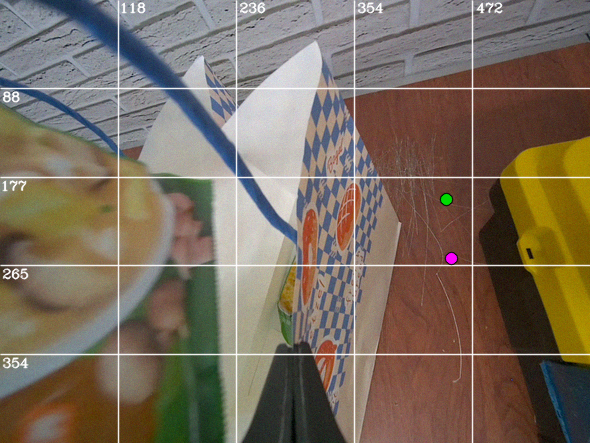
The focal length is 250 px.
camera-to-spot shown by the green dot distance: 35.3 cm
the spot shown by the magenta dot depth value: 32.6 cm
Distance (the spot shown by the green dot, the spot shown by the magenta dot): 8.1 cm
